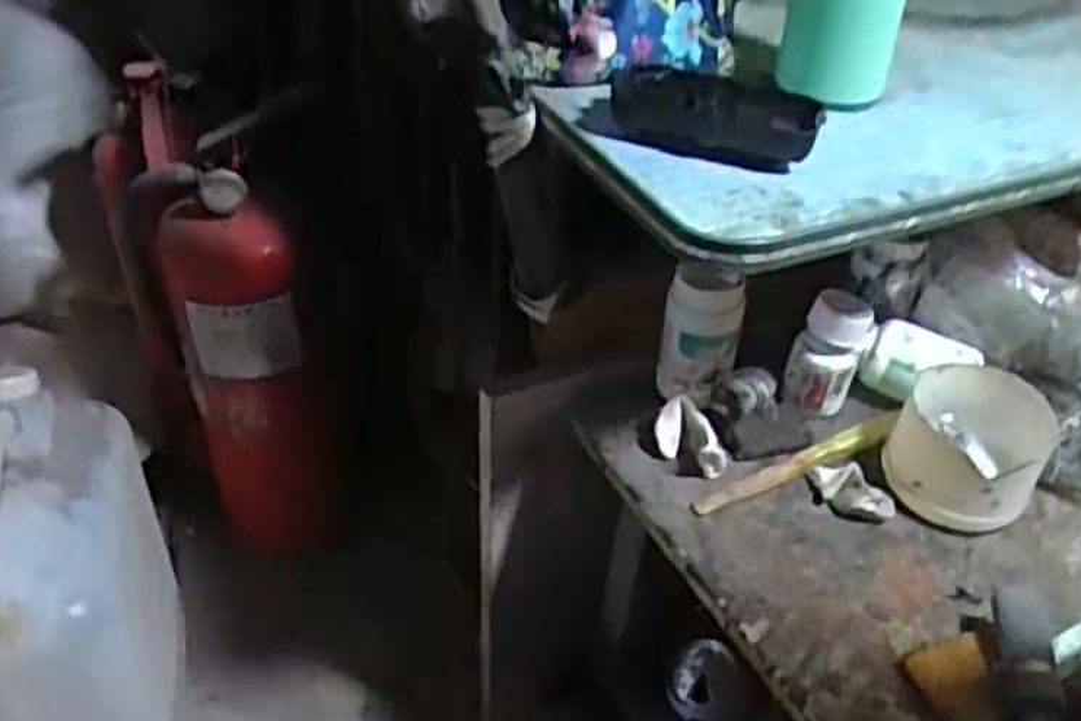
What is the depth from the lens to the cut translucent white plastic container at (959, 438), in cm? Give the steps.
Edge pixels: (1007, 371), (930, 523)
Actual size across the view ≈ 10.5 cm
Size in pixels = sqrt((1007 - 930)^2 + (523 - 371)^2) = 170 px
Focal length ≈ 990 px
Distance = focal length * actual size / size in pixels = 990 * 10.5 / 170 = 61.1 cm
